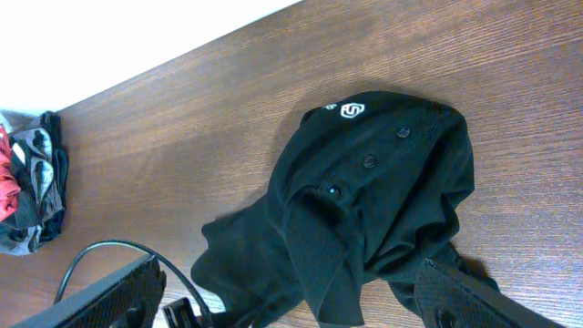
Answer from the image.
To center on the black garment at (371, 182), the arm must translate right.
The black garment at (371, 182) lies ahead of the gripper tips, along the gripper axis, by 0.158 m.
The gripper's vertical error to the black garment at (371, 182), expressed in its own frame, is 0.052 m down.
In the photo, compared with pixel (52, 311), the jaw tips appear higher.
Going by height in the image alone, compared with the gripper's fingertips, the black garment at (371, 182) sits higher.
